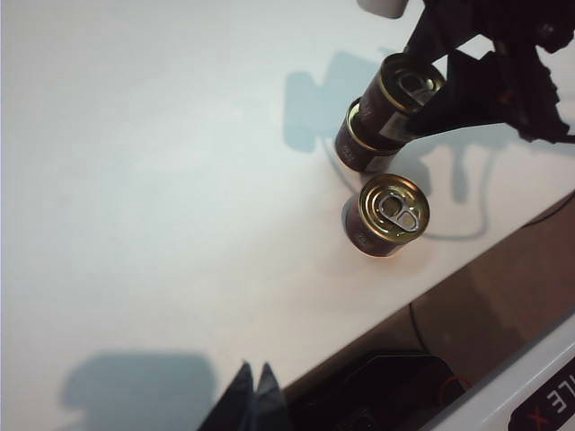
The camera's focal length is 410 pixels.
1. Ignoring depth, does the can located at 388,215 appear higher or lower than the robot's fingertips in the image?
higher
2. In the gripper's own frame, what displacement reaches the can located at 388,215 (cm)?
right by 7.4cm; down by 6.1cm; forward by 19.1cm
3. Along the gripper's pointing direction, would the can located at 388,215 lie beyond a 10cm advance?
yes
